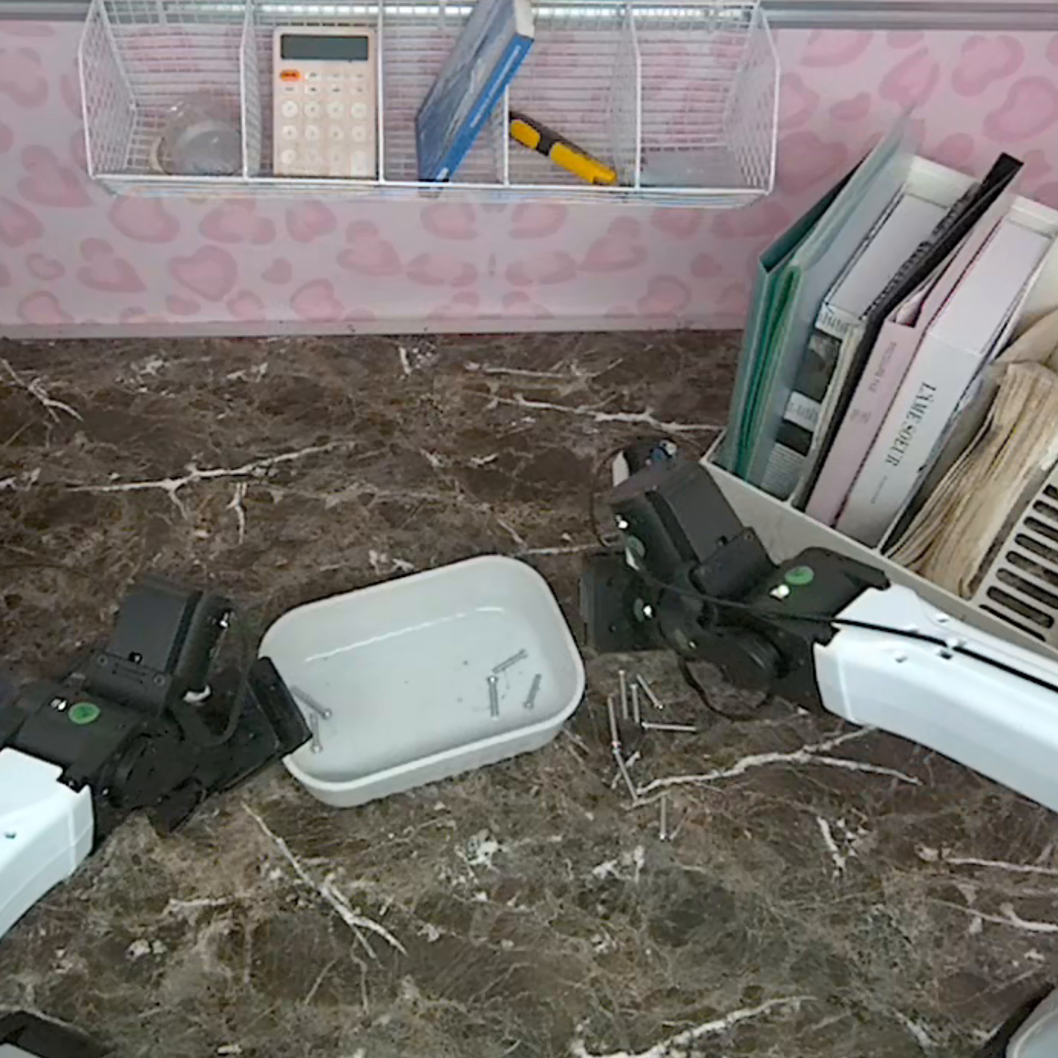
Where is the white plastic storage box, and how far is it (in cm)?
(418, 677), 97.4 cm
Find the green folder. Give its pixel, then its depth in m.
(789, 267), 0.827 m
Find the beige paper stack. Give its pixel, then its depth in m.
(1038, 395), 0.877 m
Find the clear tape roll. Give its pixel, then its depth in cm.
(187, 144), 95.7 cm
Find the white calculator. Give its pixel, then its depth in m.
(325, 77), 0.967 m
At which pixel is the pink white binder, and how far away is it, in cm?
(934, 329), 86.4 cm
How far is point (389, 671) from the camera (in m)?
0.98
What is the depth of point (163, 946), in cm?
83.6
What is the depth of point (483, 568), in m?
0.96
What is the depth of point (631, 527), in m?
0.69
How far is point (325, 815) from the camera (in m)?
0.90
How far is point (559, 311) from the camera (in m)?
1.27
